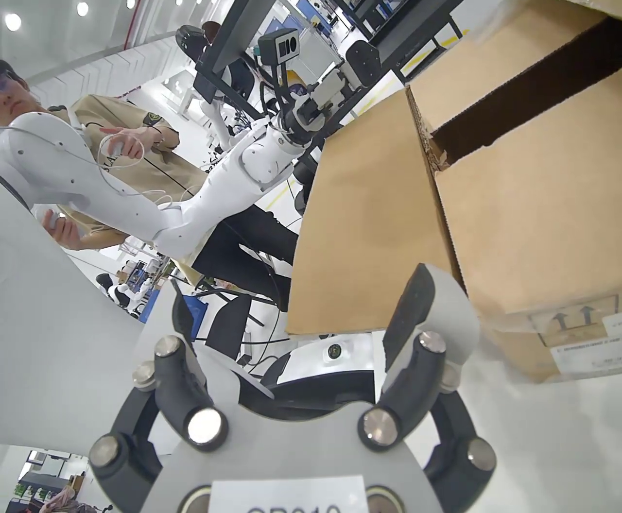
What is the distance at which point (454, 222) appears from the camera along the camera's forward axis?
5.18 inches

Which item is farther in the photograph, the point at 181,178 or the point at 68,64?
the point at 68,64

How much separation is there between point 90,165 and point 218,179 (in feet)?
0.718

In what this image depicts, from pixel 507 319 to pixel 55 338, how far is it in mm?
400

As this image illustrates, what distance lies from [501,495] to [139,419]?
278 millimetres

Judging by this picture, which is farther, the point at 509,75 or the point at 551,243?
the point at 509,75

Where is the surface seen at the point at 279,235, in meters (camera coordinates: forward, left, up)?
(0.985, 0.096, 0.077)

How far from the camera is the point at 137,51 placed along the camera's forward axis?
376.2 centimetres

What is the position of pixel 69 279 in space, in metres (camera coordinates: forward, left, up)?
(0.272, 0.281, -0.029)

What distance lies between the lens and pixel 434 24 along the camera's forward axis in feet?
1.462

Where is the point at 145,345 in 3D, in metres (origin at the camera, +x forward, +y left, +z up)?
(0.083, 0.056, -0.032)

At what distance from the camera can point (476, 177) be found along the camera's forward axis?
0.443 feet

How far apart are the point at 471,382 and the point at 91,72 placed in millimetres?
5497

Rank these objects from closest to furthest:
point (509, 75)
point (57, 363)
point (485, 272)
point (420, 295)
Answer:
1. point (420, 295)
2. point (485, 272)
3. point (509, 75)
4. point (57, 363)

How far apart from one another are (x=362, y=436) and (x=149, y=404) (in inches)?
2.59

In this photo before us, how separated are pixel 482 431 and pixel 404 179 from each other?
0.238 metres

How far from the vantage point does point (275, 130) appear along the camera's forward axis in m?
0.406

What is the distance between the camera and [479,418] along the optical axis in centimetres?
20.6

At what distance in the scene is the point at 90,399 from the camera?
274mm

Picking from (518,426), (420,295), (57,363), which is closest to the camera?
(420,295)

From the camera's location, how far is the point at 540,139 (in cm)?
11.4

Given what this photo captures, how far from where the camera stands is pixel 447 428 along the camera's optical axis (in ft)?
0.222

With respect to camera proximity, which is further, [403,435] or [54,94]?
[54,94]
